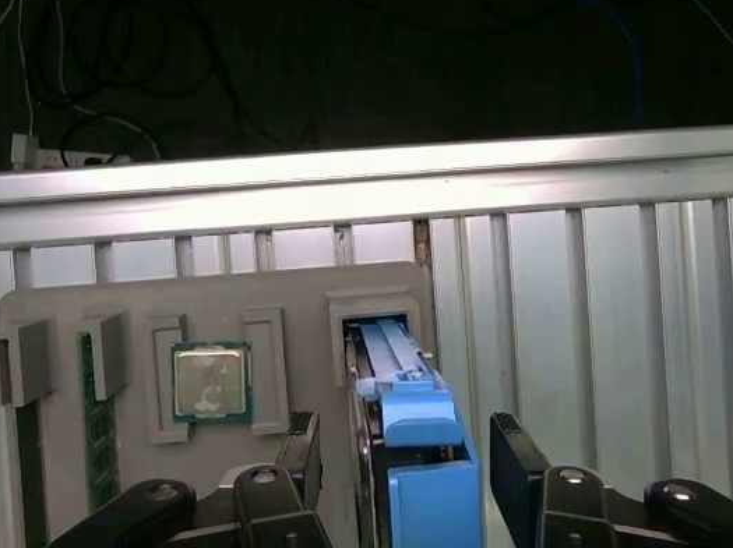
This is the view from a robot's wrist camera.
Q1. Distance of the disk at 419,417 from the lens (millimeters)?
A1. Depth: 125 mm.

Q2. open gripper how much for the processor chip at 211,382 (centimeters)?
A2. It's about 4 cm across.

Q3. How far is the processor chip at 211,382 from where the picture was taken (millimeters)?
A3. Looks like 255 mm.

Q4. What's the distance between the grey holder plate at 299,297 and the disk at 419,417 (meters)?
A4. About 0.15 m apart.

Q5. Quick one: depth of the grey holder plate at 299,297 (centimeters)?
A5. That's 27 cm.

